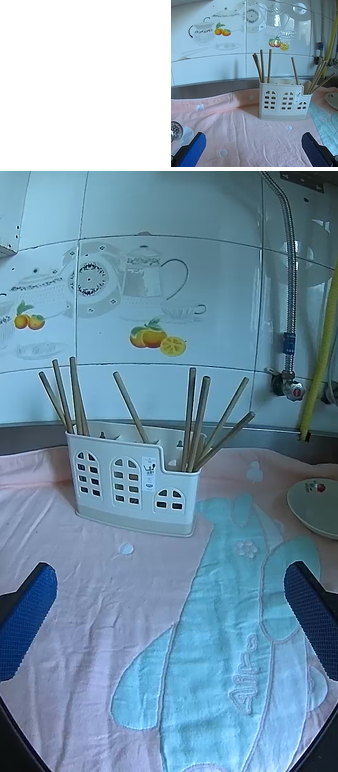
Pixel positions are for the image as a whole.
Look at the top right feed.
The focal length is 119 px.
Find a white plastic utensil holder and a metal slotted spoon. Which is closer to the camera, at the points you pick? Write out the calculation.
White plastic utensil holder: pixel (284, 103), depth ≈ 40.2 cm
Metal slotted spoon: pixel (174, 131), depth ≈ 31.5 cm
Compare the depths: 31.5 < 40.2
Closer: metal slotted spoon
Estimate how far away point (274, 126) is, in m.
0.40
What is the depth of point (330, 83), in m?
0.62
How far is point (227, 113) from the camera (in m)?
0.47
